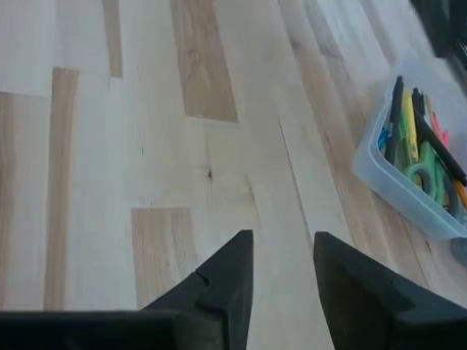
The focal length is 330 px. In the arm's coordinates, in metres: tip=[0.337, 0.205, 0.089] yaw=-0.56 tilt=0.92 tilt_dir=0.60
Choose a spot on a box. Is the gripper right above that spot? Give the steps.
Box: pixel (398, 178)
Spot straight below the gripper: (183, 289)
Gap right in the image ≈ 0.175 m
Gap up in the image ≈ 0.104 m
Image right, in the arm's axes = (cos(yaw), sin(yaw)) = (cos(-0.56), sin(-0.56)) = (0.847, -0.531)
Image up, in the arm's axes = (-sin(yaw), cos(yaw)) = (0.531, 0.847)
Move = gap right · image right + gap up · image up = 0.175 · (0.847, -0.531) + 0.104 · (0.531, 0.847) = (0.203, -0.005) m
New position = tip + move = (0.337, 0.205) + (0.203, -0.005) = (0.540, 0.200) m
Distance to move = √(0.203² + (-0.005)²) = 0.203 m
Lined up (within 0.02 m)? 0.203 ≥ 0.02, so no
